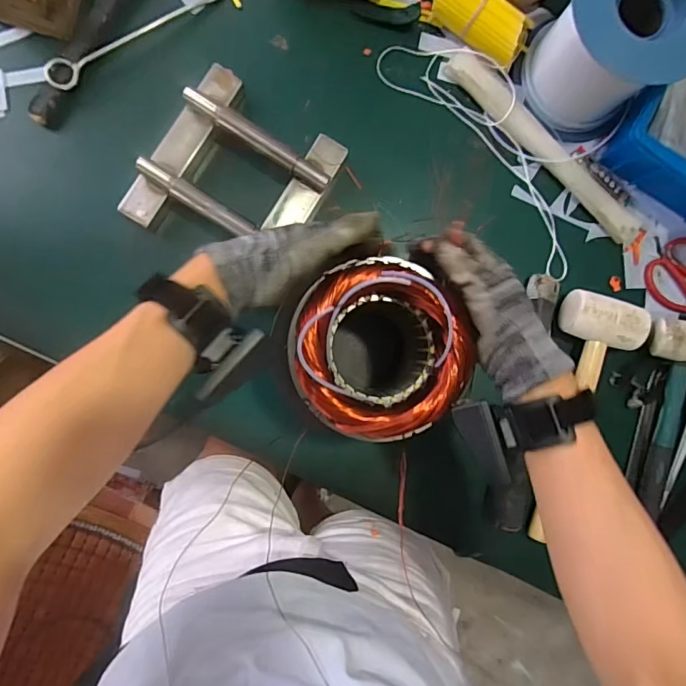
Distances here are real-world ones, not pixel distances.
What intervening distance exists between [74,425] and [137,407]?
0.038 meters

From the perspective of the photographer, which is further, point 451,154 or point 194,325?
point 451,154

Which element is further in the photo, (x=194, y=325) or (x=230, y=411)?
(x=230, y=411)

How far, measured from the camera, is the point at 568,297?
55.9cm

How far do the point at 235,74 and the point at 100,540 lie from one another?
0.679 metres

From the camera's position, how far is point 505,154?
572 millimetres

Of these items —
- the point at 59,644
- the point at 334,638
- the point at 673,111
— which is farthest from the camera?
the point at 59,644

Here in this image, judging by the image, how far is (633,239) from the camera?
22.85 inches

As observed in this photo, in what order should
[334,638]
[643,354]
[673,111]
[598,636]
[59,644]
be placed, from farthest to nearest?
[59,644] > [643,354] > [673,111] > [334,638] > [598,636]

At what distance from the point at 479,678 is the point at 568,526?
1276 millimetres

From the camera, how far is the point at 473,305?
371 millimetres

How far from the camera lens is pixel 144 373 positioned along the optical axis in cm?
29.5

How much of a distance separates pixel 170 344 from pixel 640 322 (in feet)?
1.608

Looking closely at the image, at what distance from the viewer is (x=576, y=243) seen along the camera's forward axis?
0.580 metres

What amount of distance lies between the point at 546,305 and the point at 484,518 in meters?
0.262

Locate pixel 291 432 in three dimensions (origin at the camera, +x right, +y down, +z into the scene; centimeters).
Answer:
(-6.3, 10.9, 58.6)

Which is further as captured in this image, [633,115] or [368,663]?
[633,115]

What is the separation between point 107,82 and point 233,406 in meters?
0.390

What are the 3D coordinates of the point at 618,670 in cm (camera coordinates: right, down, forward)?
(16.6, 19.7, 28.7)

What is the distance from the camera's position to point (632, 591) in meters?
0.294

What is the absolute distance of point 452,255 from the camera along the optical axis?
390 mm

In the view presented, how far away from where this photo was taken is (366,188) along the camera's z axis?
570mm

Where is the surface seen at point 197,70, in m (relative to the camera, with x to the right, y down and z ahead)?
(-0.165, -0.308, 0.541)
